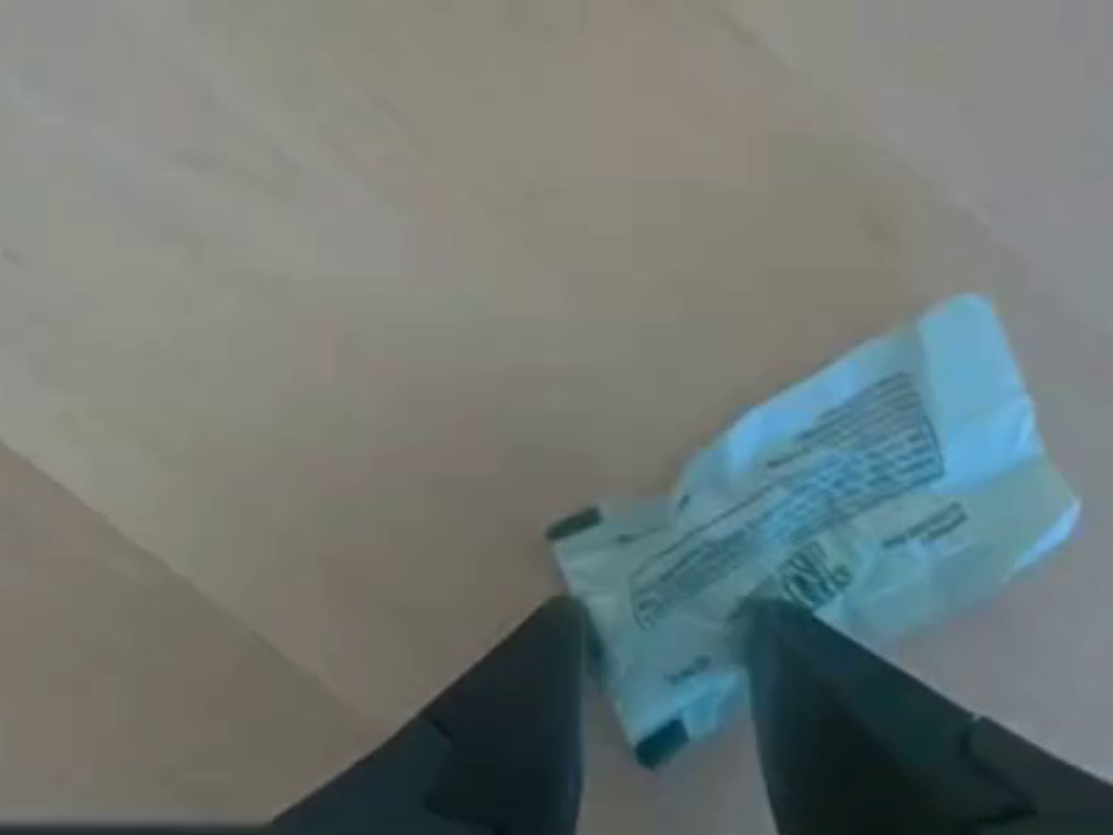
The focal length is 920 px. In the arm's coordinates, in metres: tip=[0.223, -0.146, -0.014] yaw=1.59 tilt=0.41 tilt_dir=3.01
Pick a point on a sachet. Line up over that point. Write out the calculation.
Sachet: pixel (827, 521)
Going straight down, the gripper lands at: (676, 661)
Offset right in the image ≈ 0.016 m
Offset up in the image ≈ 0.017 m
Image right, in the arm's axes = (cos(yaw), sin(yaw)) = (cos(1.59), sin(1.59)) = (-0.019, 1.000)
Image up, in the arm's axes = (-sin(yaw), cos(yaw)) = (-1.000, -0.019)
Move = offset right × image right + offset up × image up = 0.016 × (-0.019, 1.000) + 0.017 × (-1.000, -0.019) = (-0.017, 0.016) m
Target = tip + move = (0.223, -0.146) + (-0.017, 0.016) = (0.206, -0.130) m
Length of the move = √((-0.017)² + 0.016²) = 0.023 m
Already lined up (within 0.02 m)? 0.023 ≥ 0.02, so no
